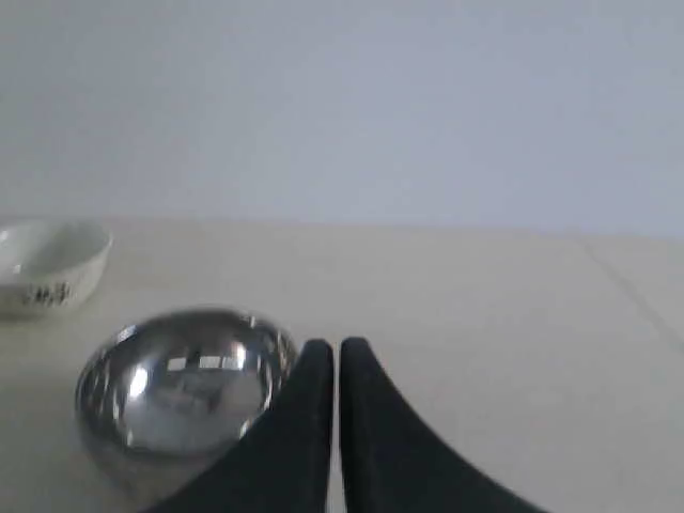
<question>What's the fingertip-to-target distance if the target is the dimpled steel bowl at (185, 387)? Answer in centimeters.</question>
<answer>It measures 28 centimeters.</answer>
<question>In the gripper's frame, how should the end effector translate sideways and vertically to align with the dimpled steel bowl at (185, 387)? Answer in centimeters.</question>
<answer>Shift 10 centimeters left and 15 centimeters down.</answer>
